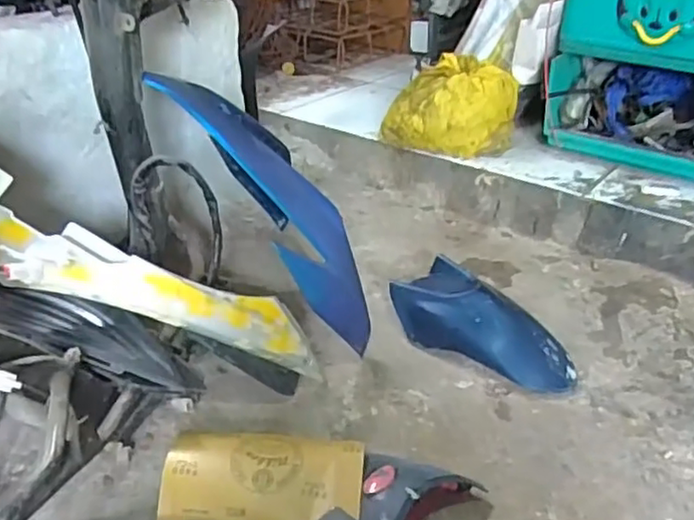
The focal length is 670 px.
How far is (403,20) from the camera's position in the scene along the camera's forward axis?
2.267m

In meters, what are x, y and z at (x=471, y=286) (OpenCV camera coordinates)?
(0.203, 0.044, 1.085)

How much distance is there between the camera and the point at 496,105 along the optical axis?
4.598 feet

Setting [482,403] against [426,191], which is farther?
[426,191]

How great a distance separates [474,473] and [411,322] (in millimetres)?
281

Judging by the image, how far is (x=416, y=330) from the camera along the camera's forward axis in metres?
1.059

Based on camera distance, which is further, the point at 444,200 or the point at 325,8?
the point at 325,8

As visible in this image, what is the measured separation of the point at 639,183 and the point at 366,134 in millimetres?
613

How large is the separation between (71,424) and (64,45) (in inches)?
22.89

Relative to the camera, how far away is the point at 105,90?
860 millimetres

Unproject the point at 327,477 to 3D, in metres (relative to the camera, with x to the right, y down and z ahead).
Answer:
(-0.023, 0.252, 0.770)

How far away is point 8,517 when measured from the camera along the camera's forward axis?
594mm

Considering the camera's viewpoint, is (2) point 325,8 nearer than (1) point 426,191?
No

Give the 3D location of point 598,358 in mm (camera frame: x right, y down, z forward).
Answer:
(396, 156, 1048)

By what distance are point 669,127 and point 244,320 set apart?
986 mm

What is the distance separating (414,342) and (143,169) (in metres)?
0.489

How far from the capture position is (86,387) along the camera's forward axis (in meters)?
0.778

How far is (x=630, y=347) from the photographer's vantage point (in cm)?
107.0

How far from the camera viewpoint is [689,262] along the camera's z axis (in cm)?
119.7

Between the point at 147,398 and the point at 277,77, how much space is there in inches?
51.67

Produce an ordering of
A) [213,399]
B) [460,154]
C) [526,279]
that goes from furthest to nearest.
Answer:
[460,154] > [526,279] > [213,399]

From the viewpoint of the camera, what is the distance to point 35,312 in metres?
0.848

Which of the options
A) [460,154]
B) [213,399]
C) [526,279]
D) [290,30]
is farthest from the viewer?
[290,30]
